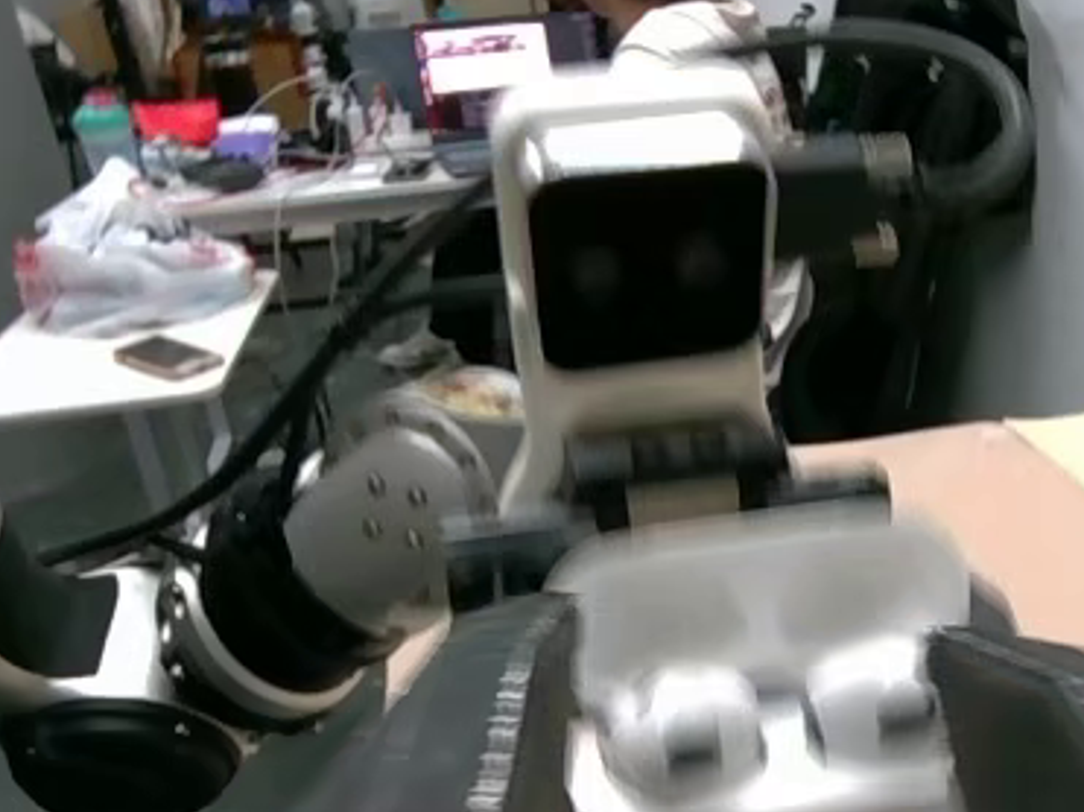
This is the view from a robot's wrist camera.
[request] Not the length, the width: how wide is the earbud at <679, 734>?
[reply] 1.7 cm
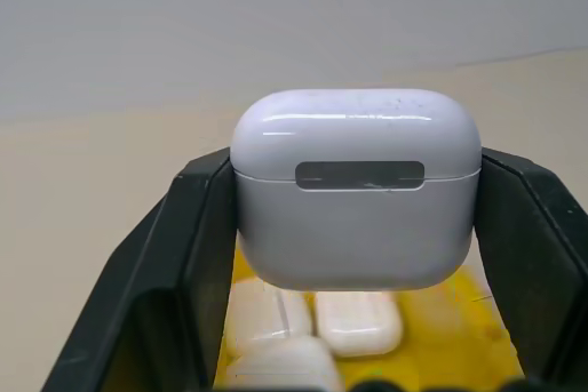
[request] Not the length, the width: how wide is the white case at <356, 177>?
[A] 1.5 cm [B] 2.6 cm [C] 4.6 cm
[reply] C
